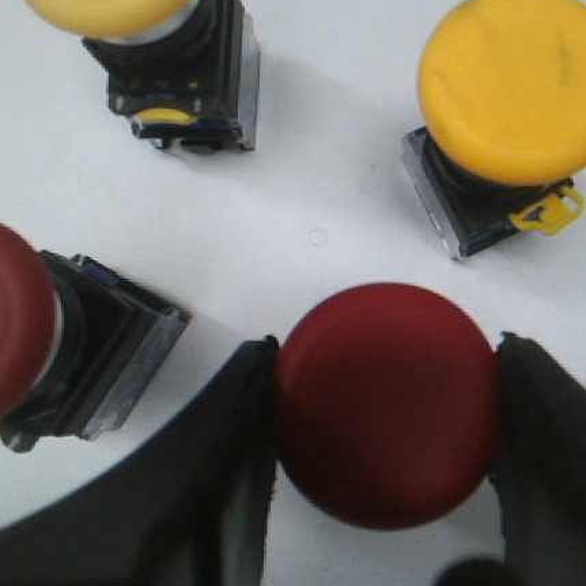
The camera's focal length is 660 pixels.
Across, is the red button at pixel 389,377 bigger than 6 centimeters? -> No
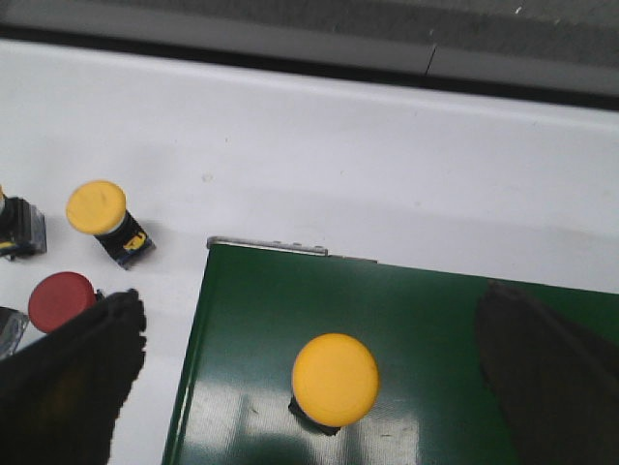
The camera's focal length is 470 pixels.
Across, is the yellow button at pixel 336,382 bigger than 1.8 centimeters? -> Yes
